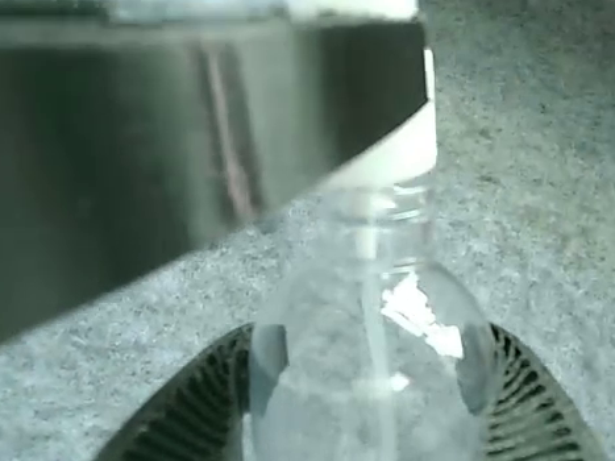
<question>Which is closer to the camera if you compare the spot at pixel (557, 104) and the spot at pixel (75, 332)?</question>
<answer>spot at pixel (75, 332)</answer>
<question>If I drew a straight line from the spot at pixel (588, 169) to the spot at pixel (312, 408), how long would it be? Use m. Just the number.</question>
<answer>0.229</answer>
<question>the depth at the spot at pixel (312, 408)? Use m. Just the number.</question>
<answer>0.092</answer>
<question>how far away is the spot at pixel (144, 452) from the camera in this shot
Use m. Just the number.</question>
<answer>0.083</answer>
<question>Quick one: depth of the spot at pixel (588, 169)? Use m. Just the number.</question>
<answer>0.270</answer>
